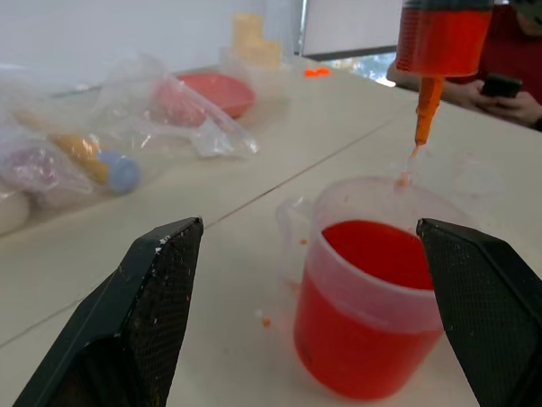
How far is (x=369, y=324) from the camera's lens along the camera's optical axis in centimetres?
17.2

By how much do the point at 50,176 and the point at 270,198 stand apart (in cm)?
20.7

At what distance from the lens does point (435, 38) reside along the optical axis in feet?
0.507

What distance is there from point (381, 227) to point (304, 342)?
0.084 meters

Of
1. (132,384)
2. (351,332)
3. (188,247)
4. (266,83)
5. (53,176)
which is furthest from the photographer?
(266,83)

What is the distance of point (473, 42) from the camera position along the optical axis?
0.152 metres

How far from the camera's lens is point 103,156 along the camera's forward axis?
1.166ft

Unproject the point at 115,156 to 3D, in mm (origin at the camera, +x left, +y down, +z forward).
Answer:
(156, -48, 358)

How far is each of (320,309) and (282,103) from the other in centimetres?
46.2

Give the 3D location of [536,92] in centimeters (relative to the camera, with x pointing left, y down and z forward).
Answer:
(-71.3, -30.0, 92.4)

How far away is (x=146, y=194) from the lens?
367 mm

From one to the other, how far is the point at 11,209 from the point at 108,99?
213 millimetres

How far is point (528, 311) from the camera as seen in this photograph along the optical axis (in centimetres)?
5.9

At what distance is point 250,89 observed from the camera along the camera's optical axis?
0.544 metres

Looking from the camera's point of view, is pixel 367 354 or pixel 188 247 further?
pixel 367 354

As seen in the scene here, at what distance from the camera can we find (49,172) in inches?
12.46

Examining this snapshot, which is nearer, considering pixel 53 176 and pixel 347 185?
pixel 347 185

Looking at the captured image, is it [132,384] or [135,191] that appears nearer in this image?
[132,384]

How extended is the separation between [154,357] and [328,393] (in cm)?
18.2

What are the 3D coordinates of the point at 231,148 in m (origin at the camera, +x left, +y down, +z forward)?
(0.047, -0.066, 0.421)

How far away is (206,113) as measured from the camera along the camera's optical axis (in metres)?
0.432

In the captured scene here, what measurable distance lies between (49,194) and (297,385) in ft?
0.872

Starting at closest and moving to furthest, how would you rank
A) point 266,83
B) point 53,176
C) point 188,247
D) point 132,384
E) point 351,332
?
point 132,384, point 188,247, point 351,332, point 53,176, point 266,83
